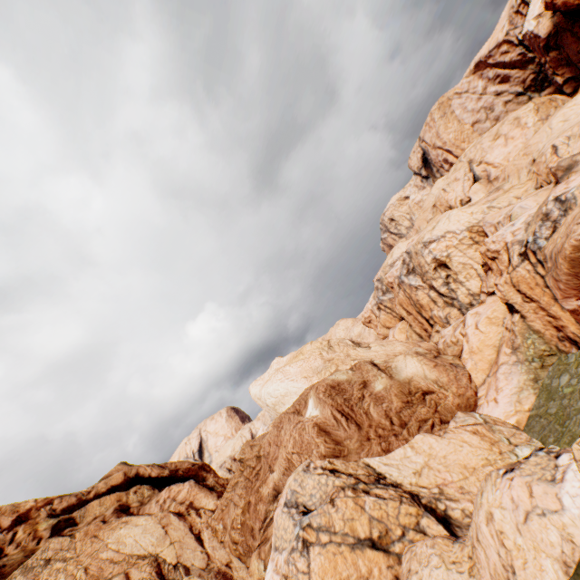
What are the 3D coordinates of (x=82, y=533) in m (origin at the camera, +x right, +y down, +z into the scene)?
(-15.12, 17.76, 21.17)

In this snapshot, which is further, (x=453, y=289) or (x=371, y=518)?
(x=453, y=289)

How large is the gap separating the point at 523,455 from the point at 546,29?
64.4 metres

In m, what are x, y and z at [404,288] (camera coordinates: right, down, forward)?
(18.75, -0.22, 47.44)

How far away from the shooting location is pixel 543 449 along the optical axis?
10742 mm

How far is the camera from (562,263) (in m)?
5.77

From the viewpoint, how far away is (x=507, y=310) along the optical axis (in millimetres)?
26656

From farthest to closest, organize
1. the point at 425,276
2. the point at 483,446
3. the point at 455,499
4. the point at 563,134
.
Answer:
1. the point at 425,276
2. the point at 563,134
3. the point at 483,446
4. the point at 455,499

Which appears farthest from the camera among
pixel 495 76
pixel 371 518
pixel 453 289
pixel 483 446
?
pixel 495 76

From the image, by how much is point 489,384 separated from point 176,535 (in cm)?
2820

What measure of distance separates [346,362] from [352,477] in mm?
16678

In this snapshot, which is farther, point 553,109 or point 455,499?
point 553,109

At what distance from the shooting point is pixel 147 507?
26047 mm

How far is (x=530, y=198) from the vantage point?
29922 mm

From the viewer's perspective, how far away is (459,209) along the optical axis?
41.1 m

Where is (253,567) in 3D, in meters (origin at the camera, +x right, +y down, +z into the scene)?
(-2.35, 17.76, 18.55)

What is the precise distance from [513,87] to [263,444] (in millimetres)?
86848

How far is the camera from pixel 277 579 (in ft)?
49.7

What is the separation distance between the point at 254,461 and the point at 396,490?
13282 mm

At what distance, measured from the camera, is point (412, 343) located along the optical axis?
35.8 meters

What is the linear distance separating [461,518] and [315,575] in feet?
29.0

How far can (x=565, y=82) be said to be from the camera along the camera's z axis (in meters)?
48.9

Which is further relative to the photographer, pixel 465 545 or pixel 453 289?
pixel 453 289
